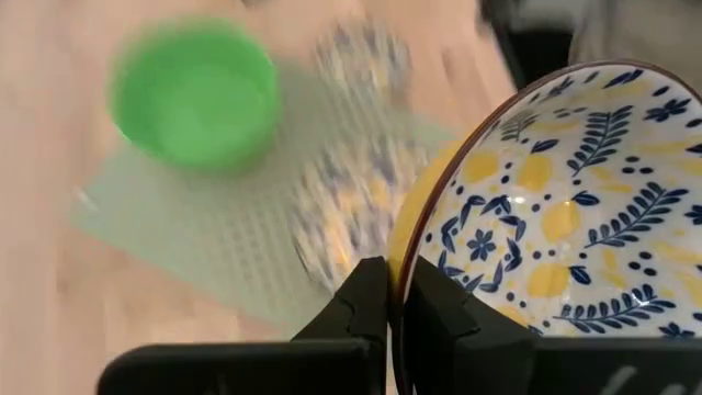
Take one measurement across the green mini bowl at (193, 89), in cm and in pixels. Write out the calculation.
Physical size ≈ 12.5 cm
Edges: (111, 94), (278, 94)
Size in the image = 278 - 111 = 167 px
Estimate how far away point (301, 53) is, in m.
0.352
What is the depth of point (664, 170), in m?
0.133
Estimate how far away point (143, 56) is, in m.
0.282
